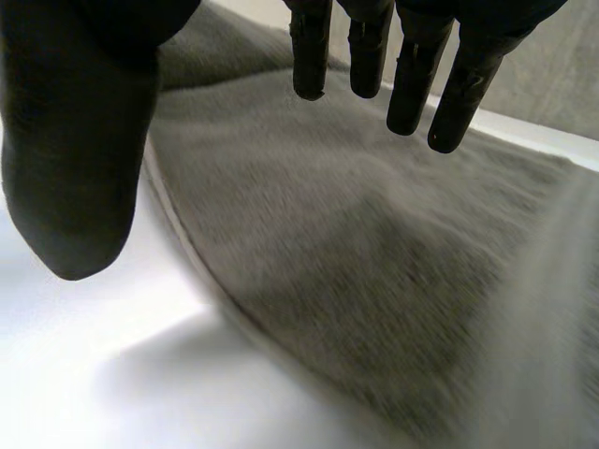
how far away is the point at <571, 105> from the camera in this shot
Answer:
About 578 millimeters
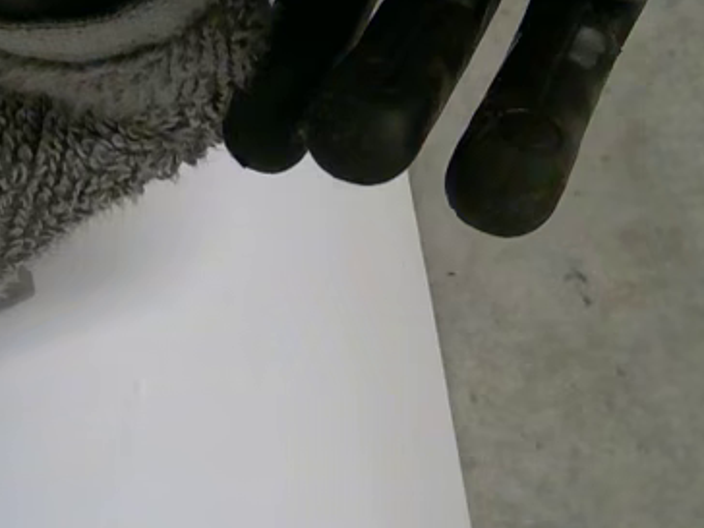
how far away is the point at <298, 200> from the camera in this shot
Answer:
About 386 millimeters
